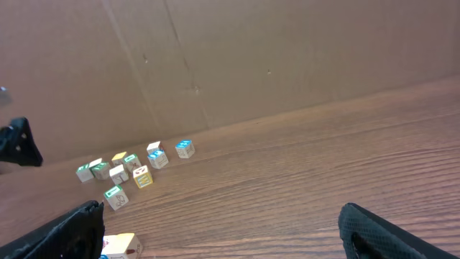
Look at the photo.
Would the gripper still be short of the soccer-ball block located at [116, 196] after advancing 30 in in the direction it points?
A) No
B) Yes
A
Operator question: is the yellow cube located at [141, 173] to the gripper's left in this view?
A) Yes
B) No
A
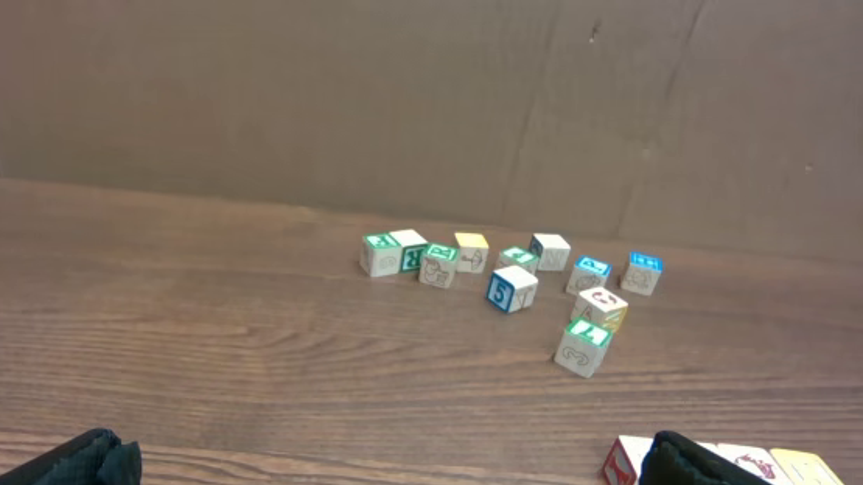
Would the gripper still be short of the soccer-ball block located at [440, 257] after advancing 9.8 in in the direction it points?
A) Yes
B) No
A
Operator question: is the soccer-ball block located at [440, 257] to the gripper's left in this view?
A) No
B) Yes
A
